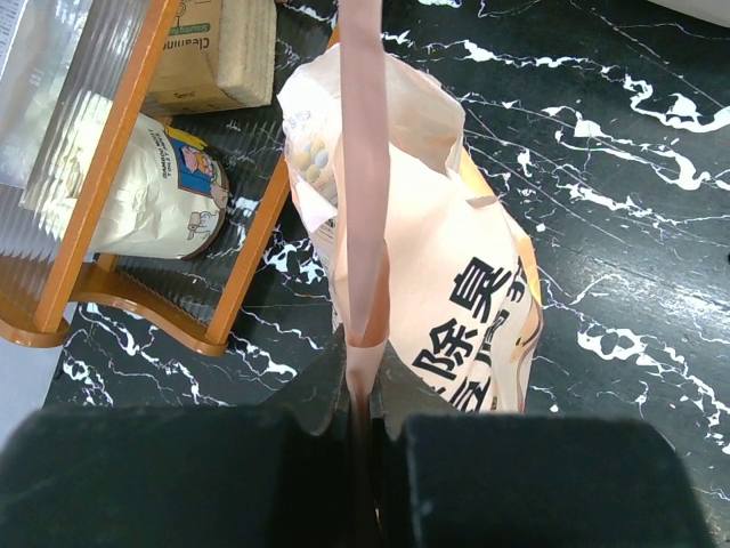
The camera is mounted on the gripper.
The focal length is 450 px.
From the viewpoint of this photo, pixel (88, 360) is 0.510 m away.
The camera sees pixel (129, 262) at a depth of 0.492 m.
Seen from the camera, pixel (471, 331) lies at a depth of 0.162 m.
